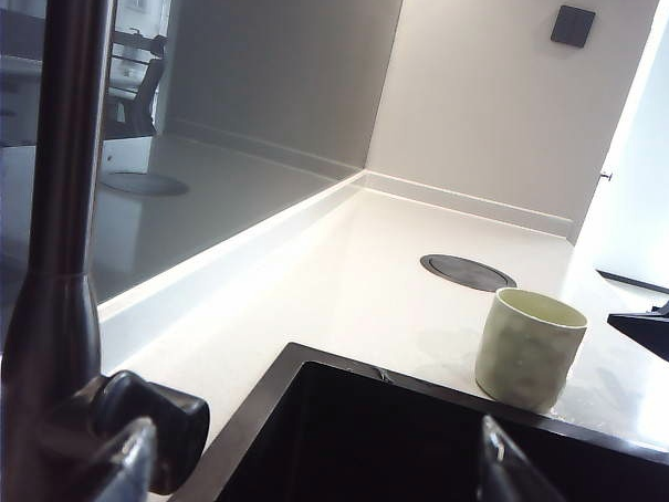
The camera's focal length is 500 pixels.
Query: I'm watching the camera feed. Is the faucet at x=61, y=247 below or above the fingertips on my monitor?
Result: above
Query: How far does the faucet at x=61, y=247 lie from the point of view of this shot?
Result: 0.213 metres
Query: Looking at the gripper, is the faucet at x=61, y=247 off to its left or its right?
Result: left
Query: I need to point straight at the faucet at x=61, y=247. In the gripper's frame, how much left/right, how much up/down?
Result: left: 0.119 metres / down: 0.027 metres
